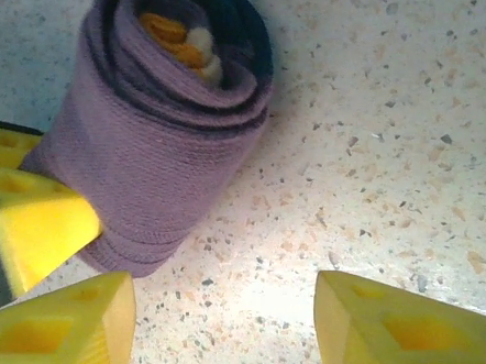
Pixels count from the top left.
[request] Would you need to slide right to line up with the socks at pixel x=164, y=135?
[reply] no
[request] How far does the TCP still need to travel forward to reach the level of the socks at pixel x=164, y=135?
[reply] 1.2 in
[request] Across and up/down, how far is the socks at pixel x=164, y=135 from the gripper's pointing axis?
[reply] 0.6 in left; 0.9 in up
